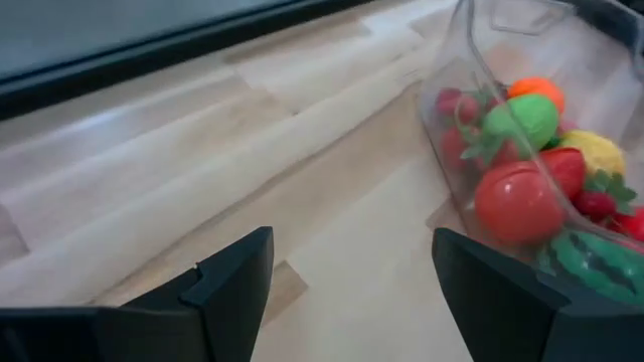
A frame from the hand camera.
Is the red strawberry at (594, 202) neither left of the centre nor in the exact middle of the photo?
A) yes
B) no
A
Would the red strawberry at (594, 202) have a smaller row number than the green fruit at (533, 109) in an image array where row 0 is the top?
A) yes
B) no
B
